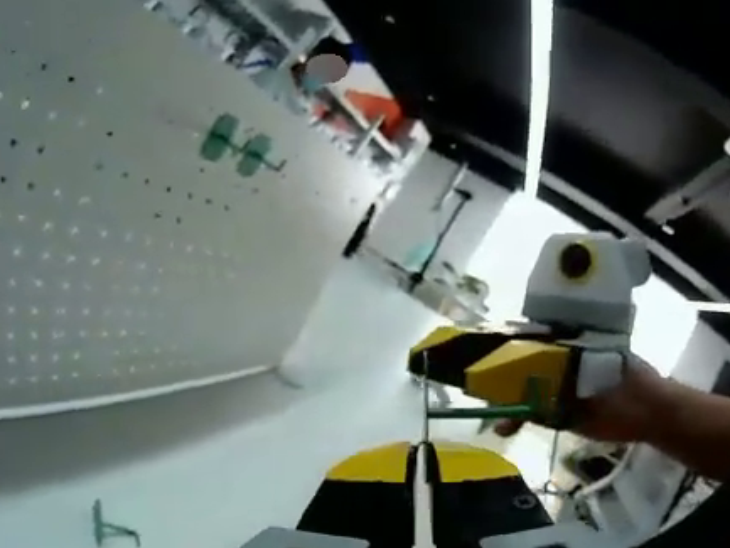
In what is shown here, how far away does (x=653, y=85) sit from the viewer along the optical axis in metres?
1.718

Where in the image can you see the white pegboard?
(54, 198)

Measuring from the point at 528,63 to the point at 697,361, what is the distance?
4.987 meters

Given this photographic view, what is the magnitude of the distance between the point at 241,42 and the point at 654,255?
18.696 feet

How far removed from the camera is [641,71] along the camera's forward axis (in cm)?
169.2

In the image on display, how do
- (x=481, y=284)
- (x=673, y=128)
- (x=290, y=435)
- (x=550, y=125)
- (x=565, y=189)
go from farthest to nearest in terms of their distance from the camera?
(x=565, y=189) → (x=481, y=284) → (x=550, y=125) → (x=673, y=128) → (x=290, y=435)

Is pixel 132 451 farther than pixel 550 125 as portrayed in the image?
No

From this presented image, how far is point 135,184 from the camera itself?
0.804 feet

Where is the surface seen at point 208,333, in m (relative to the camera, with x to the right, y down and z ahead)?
(-0.202, 0.074, 0.423)

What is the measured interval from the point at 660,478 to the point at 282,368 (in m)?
1.422

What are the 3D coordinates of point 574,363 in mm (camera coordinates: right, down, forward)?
(86, 38, 128)

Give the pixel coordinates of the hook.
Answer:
(469,410)

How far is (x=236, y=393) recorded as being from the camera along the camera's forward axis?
19.30 inches

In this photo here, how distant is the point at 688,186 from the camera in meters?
2.376

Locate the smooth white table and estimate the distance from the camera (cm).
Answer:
[191, 486], 29.3 cm

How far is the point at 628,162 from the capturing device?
289.9 centimetres

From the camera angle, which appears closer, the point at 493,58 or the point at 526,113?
the point at 493,58

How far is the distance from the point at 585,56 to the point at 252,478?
10.051ft

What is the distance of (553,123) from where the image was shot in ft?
10.441

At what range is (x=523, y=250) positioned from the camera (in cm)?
522.0
